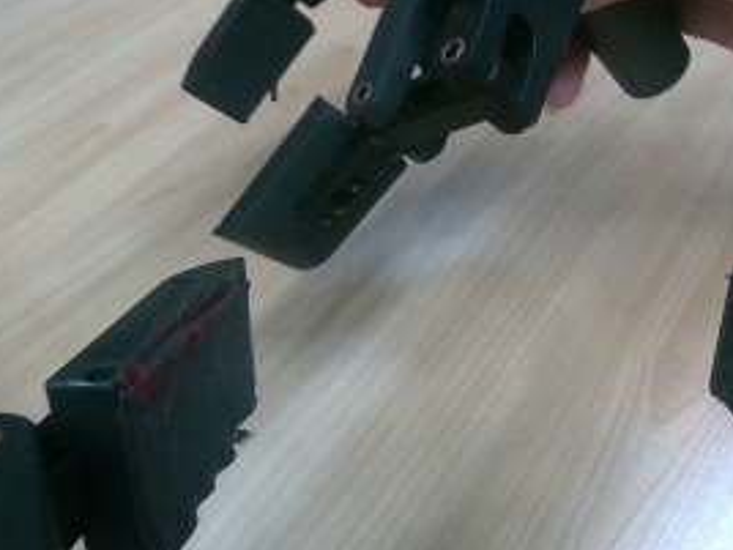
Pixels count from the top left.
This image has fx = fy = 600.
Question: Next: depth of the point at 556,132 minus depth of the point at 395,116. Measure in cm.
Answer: 15.7

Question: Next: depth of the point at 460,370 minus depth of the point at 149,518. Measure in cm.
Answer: 14.3

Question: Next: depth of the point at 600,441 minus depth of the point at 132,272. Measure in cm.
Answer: -6.1

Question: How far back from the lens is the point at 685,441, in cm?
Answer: 18.8

